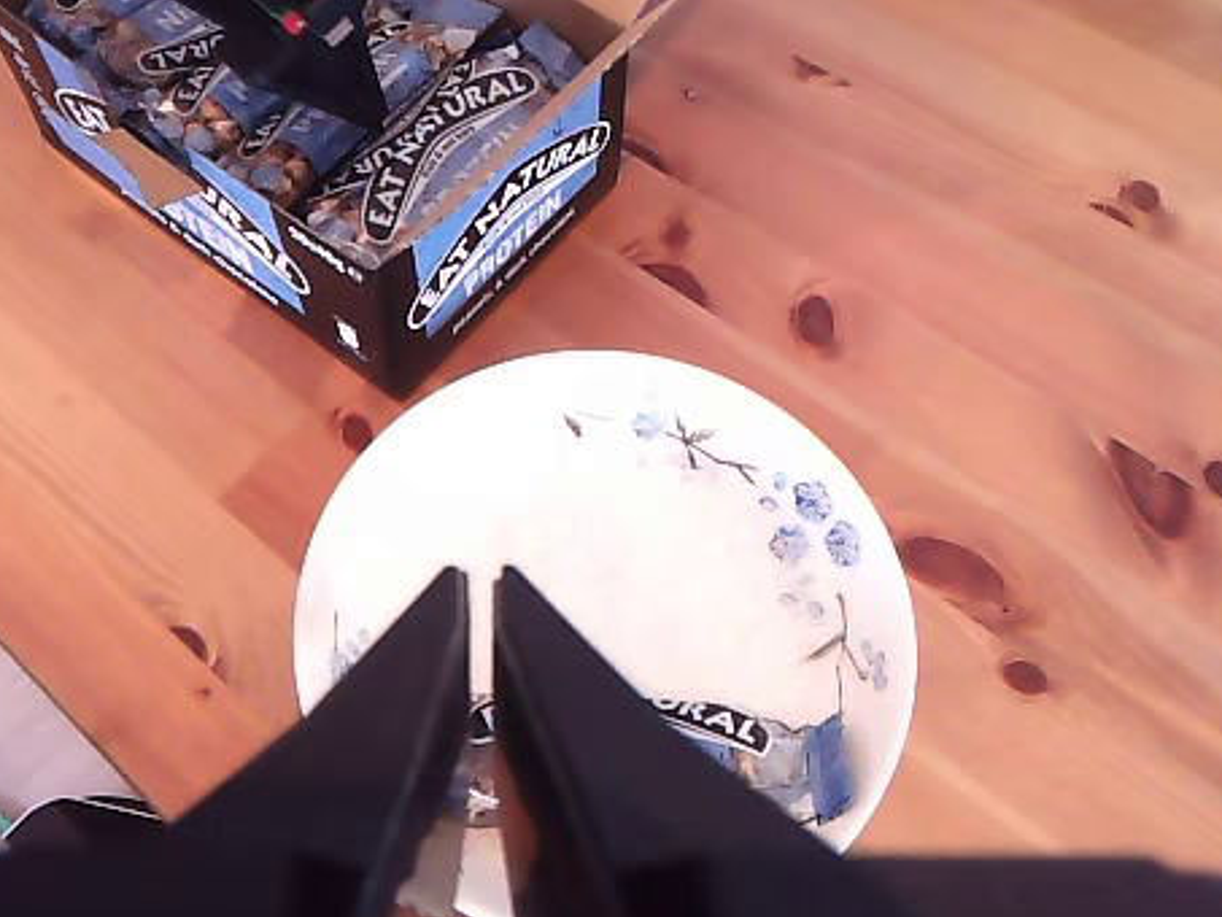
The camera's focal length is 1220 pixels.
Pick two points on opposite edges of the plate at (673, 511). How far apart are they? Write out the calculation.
Actual size ≈ 19.1 cm
Edges: (336, 495), (915, 645)
Apparent size = √((915 − 336)² + (645 − 495)²) = 598 px
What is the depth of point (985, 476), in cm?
44.5
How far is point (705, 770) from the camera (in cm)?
8.8
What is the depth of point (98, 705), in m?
0.421
